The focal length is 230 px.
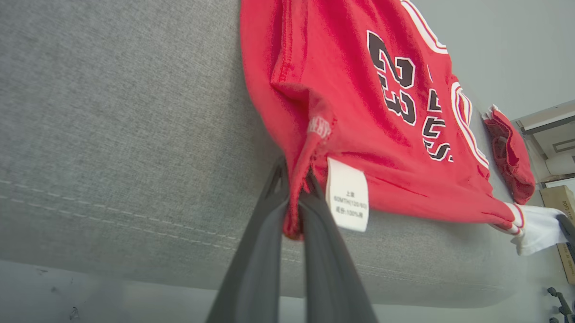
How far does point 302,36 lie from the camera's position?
175 millimetres

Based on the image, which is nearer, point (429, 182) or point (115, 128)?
point (115, 128)

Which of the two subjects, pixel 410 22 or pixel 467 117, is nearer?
pixel 410 22

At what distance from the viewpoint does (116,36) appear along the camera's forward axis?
11.7 centimetres

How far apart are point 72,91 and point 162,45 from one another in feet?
0.169

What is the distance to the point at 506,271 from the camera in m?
0.377

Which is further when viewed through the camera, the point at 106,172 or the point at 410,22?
the point at 410,22

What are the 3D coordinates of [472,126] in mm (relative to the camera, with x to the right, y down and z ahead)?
(334, -64, 411)

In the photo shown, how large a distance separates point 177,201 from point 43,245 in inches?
2.57

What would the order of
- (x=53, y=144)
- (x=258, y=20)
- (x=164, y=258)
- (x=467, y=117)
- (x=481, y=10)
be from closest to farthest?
(x=53, y=144), (x=164, y=258), (x=258, y=20), (x=467, y=117), (x=481, y=10)

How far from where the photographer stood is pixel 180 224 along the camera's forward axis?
0.132 meters

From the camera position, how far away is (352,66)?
8.13 inches

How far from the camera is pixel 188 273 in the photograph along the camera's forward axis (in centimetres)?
14.1

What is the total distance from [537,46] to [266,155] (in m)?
1.129

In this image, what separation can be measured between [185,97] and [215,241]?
0.089 metres

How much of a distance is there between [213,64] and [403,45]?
250mm

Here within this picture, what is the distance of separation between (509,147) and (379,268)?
424 millimetres

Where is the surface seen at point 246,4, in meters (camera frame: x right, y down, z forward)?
(-0.030, -0.115, 0.161)

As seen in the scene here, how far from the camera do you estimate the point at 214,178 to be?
140 mm

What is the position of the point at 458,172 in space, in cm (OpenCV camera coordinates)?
(22.2, 1.4, 29.8)

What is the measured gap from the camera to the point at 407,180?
0.579ft

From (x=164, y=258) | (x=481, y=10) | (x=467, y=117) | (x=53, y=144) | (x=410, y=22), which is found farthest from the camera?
(x=481, y=10)

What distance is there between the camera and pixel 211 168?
0.139 metres
